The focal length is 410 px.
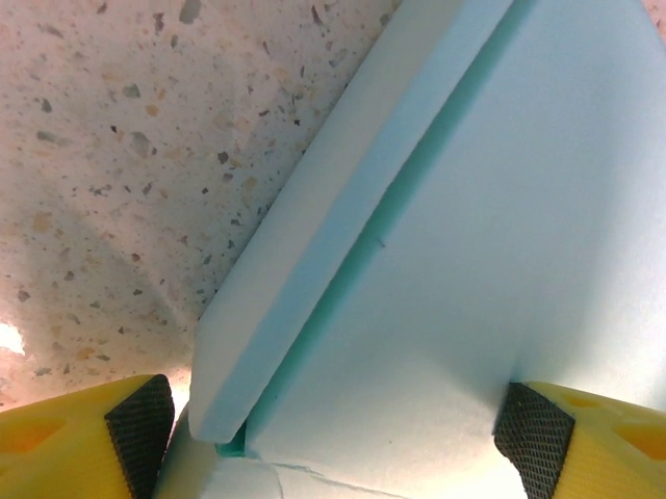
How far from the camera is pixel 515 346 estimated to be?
0.297 ft

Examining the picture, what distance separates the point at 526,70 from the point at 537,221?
2.9cm

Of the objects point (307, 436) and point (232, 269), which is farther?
point (232, 269)

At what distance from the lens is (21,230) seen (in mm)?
81

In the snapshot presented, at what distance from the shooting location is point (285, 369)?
0.073m

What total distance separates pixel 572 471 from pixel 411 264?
44 millimetres

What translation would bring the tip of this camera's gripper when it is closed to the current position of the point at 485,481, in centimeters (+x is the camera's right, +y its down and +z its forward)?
(3.8, 2.5, 1.0)

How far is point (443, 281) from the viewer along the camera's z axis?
8.0 centimetres

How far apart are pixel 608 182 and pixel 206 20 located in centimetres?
9.2

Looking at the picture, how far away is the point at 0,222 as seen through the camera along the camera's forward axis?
0.080 metres

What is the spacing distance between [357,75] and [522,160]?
0.041m

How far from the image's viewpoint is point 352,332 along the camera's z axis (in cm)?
7.6

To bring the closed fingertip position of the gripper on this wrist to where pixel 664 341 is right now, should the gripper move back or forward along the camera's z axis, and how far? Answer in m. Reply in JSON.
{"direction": "forward", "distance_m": 0.022}

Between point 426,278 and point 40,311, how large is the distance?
0.271 ft

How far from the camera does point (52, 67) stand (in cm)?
7.5

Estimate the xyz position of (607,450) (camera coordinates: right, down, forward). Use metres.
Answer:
(0.041, 0.030, 0.060)

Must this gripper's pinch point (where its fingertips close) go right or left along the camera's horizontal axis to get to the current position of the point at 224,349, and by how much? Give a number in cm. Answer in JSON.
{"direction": "left", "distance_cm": 2.2}

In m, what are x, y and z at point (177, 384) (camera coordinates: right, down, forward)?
(-0.040, 0.035, 0.104)

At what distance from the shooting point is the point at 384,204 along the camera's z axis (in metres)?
0.073

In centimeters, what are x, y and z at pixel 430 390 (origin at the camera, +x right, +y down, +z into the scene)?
(2.1, 3.0, 8.7)

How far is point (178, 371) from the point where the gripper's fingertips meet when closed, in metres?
0.042

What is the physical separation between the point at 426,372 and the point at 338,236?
38 mm

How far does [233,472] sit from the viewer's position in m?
0.074
